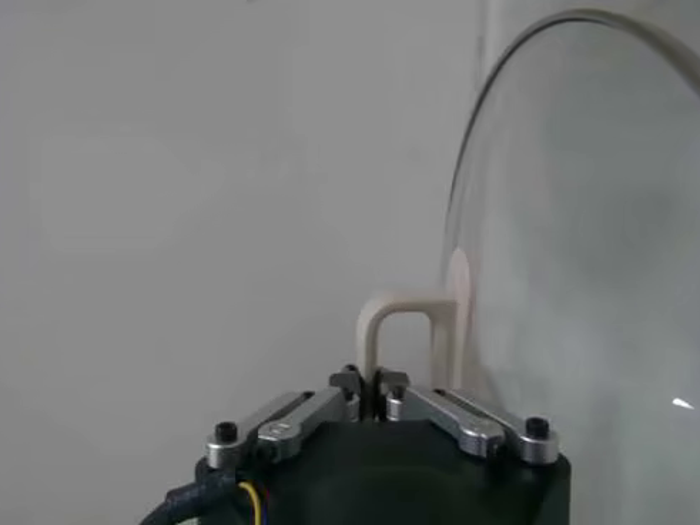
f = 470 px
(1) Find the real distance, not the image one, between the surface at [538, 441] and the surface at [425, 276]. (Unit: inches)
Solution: 16.4 inches
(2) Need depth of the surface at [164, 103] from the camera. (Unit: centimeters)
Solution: 50.6 centimeters
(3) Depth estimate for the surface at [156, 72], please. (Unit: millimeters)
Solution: 498 millimeters
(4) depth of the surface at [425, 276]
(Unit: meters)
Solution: 0.561 meters
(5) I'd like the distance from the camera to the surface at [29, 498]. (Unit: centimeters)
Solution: 64.0 centimeters
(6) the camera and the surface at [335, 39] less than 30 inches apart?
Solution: Yes
